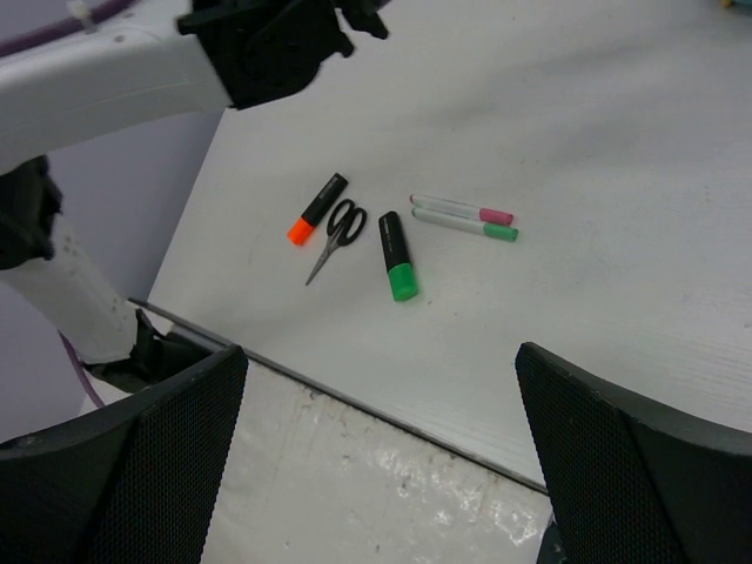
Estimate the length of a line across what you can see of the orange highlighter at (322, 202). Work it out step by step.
Physical size ≈ 10.6 cm
Edge pixels: (292, 242), (343, 176)
Apparent size = √((343 − 292)² + (242 − 176)²) = 83 px
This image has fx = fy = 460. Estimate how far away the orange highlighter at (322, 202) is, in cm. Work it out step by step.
Distance from the camera = focal length × physical size ÷ apparent size = 460 × 10.6 ÷ 83 = 58.7 cm
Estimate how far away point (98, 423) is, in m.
0.082
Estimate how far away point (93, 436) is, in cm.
7.4
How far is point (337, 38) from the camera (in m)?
0.262
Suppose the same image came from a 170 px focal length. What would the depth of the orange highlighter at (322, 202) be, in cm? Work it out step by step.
Distance from the camera = focal length × physical size ÷ apparent size = 170 × 10.6 ÷ 83 = 21.7 cm
